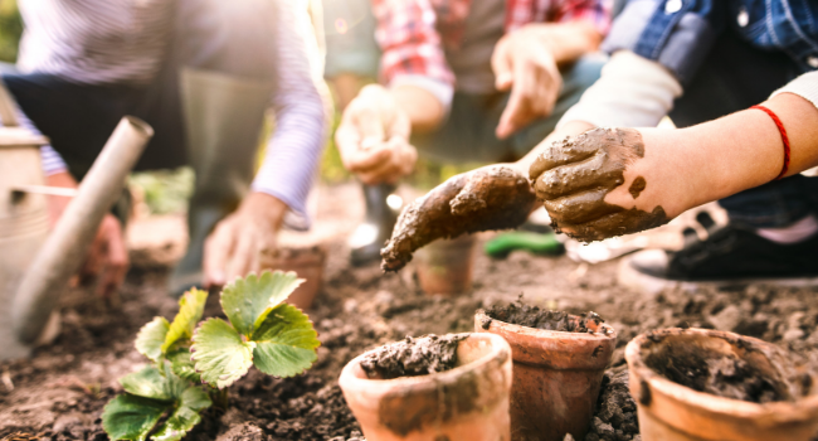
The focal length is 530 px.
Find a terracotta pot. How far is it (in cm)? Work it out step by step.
Position in the image: (302, 269)
Edge pixels: (285, 248), (315, 297)
Apparent span = sqrt((315 - 285)^2 + (297 - 248)^2) = 57 px
True span ≈ 7.4 cm
Distance = focal length * true span / apparent span = 530 * 7.4 / 57 = 68.8 cm
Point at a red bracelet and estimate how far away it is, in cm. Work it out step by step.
Position in the image: (783, 137)
Edge pixels: (770, 110), (785, 173)
Apparent span = sqrt((785 - 770)^2 + (173 - 110)^2) = 65 px
True span ≈ 4.8 cm
Distance = focal length * true span / apparent span = 530 * 4.8 / 65 = 39.1 cm
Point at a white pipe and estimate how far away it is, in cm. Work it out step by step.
Position in the image: (77, 229)
Edge pixels: (16, 333), (137, 119)
Apparent span = sqrt((137 - 16)^2 + (333 - 119)^2) = 246 px
True span ≈ 26.2 cm
Distance = focal length * true span / apparent span = 530 * 26.2 / 246 = 56.4 cm
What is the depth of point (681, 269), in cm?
71.4
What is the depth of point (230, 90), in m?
0.783
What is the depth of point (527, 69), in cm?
66.7
